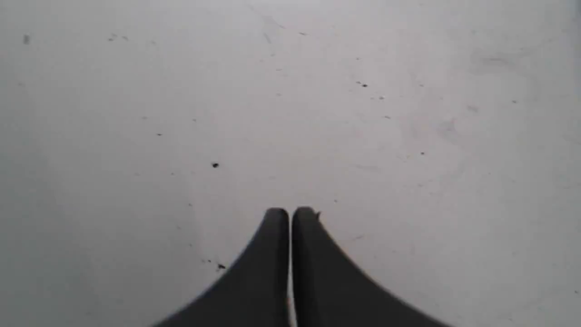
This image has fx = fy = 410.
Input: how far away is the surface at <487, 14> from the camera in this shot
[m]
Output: About 0.223 meters
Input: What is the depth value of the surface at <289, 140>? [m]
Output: About 0.211 meters
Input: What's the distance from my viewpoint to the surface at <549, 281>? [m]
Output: About 0.226 meters
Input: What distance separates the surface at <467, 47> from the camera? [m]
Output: About 0.222 meters
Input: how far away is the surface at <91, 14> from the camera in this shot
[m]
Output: About 0.199 meters
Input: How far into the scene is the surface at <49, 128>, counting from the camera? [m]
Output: About 0.197 meters
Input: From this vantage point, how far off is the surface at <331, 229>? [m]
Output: About 0.213 meters
